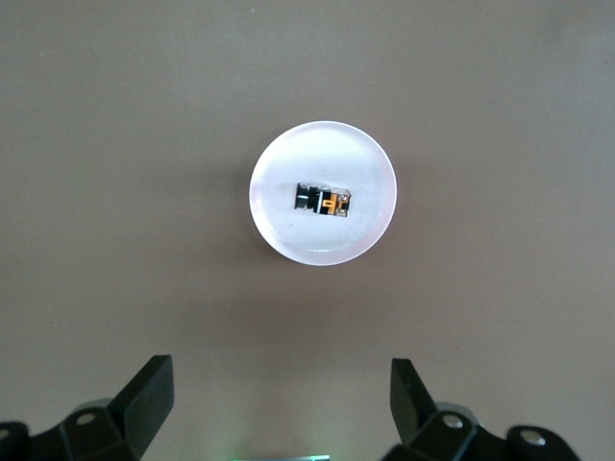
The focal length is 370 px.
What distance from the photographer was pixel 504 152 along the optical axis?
0.476 m

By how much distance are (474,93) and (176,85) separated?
0.357 meters

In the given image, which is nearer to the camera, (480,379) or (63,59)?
(63,59)

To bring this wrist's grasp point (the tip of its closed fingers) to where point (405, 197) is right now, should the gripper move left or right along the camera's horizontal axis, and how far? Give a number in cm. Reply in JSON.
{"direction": "right", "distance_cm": 13.5}

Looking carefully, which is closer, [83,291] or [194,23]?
[194,23]

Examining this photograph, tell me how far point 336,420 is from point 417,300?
0.240 m

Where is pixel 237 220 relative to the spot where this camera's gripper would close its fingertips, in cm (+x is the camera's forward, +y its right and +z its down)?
(32.1, -8.3, -7.5)

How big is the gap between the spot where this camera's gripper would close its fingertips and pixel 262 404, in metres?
0.467

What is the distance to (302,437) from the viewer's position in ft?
1.976

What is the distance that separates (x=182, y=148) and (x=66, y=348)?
33.8cm

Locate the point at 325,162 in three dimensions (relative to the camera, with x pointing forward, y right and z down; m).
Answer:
(0.465, 0.019, -0.087)

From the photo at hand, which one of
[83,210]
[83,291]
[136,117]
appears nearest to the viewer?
[136,117]

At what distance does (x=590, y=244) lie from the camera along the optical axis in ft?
1.721

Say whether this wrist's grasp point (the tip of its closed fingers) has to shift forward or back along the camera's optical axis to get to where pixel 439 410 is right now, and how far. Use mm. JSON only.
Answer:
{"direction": "back", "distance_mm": 51}

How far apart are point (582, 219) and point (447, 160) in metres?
0.219

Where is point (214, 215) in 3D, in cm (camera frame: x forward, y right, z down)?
(48.1, -12.3, -2.1)

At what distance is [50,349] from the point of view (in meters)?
0.525

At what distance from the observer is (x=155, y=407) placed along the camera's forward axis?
0.133 meters

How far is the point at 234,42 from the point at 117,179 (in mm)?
217

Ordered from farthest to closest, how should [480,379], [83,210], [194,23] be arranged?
1. [480,379]
2. [83,210]
3. [194,23]

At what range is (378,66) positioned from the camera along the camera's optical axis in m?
0.437

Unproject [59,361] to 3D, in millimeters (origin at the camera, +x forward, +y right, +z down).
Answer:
(533, -363, 187)

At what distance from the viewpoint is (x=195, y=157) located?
45.6 centimetres

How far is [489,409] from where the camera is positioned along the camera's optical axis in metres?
0.607

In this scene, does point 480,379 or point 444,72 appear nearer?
point 444,72

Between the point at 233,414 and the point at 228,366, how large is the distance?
9.1 cm

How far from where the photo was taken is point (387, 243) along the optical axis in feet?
1.661
